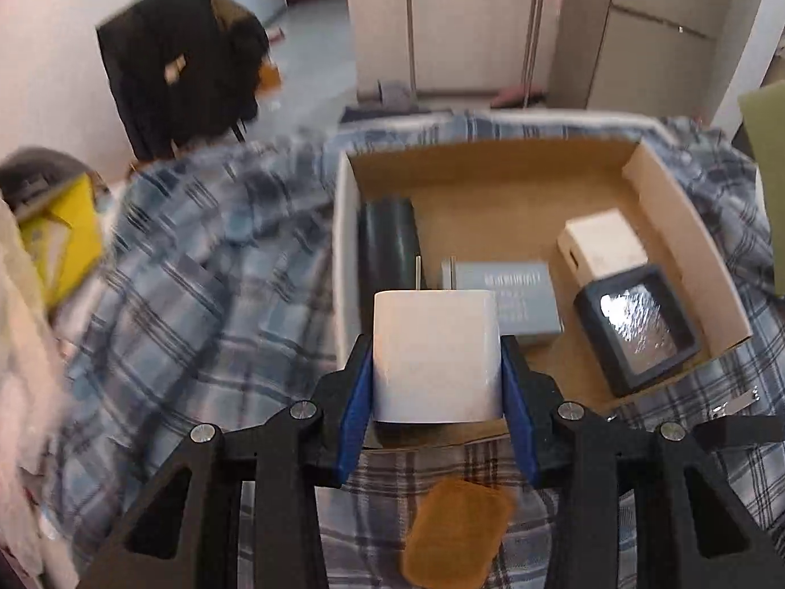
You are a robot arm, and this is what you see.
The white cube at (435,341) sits 10.7 cm from the camera.
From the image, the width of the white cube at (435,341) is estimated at 4.0 cm.
